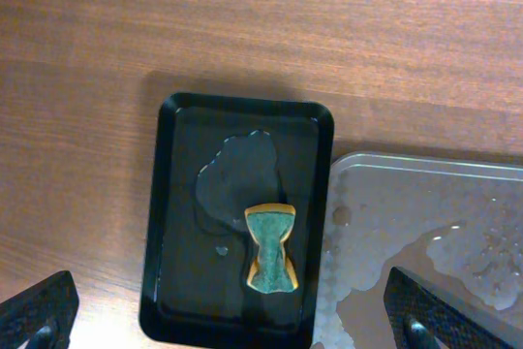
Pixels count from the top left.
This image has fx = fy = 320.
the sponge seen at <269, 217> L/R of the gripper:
right
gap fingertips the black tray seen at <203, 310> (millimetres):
307
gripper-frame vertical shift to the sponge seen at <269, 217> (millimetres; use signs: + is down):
116
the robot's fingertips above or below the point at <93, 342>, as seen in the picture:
above
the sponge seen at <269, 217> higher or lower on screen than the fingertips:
higher
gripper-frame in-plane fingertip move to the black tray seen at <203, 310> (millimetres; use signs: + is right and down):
[-35, 236]
